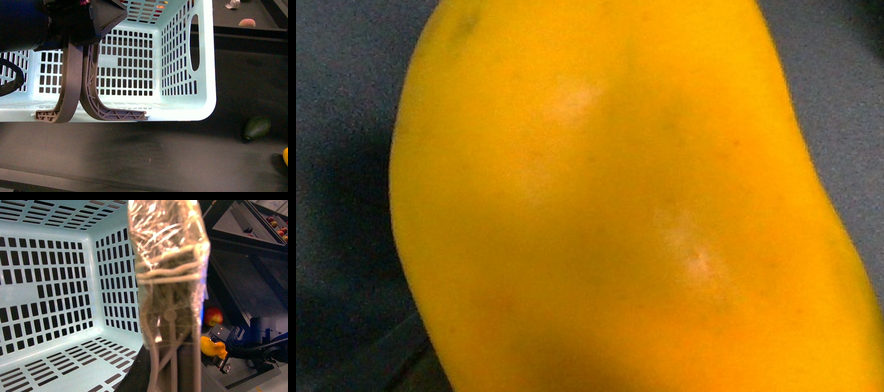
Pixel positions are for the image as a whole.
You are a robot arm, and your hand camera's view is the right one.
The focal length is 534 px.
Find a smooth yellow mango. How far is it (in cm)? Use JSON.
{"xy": [626, 194], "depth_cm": 6.0}
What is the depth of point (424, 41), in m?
0.068
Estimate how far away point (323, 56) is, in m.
0.088
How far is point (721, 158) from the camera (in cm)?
6.3
